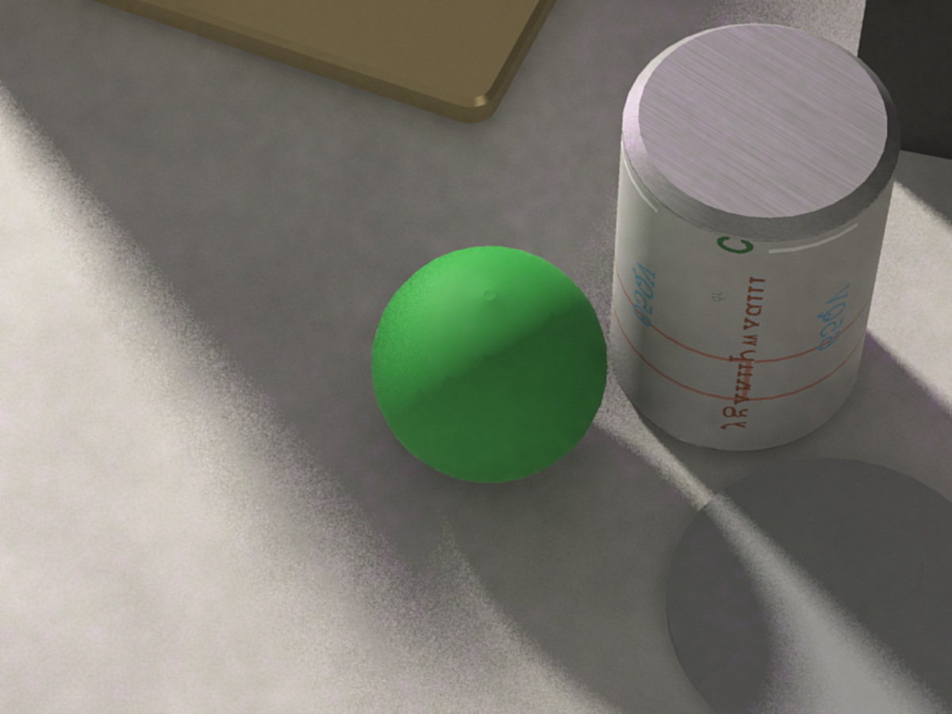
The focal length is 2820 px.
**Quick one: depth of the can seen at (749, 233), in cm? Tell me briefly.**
The can seen at (749, 233) sits about 73.0 centimetres away.

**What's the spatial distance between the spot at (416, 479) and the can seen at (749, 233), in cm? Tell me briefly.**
13.9 centimetres

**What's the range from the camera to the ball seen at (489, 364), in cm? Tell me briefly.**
The depth is 76.3 centimetres.

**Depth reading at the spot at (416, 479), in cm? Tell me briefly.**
81.4 centimetres.

